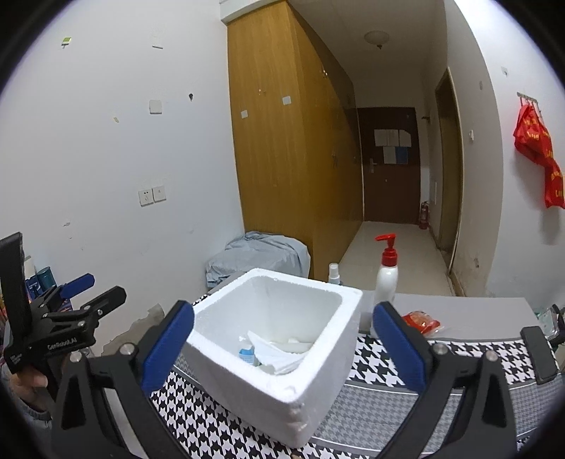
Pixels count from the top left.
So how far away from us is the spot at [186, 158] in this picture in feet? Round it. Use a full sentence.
The distance between the lens and the spot at [186, 158] is 4 feet.
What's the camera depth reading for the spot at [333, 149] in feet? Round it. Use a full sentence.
The distance between the lens and the spot at [333, 149] is 6 feet.
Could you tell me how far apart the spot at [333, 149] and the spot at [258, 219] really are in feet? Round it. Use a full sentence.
Going straight from the spot at [333, 149] to the spot at [258, 219] covers 3 feet.
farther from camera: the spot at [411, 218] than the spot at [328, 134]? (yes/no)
yes
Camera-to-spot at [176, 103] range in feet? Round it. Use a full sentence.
By my estimate, the spot at [176, 103] is 3 feet from the camera.
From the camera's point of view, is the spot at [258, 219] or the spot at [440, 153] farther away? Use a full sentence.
Of the spot at [440, 153] and the spot at [258, 219], the camera is farther from the spot at [440, 153].
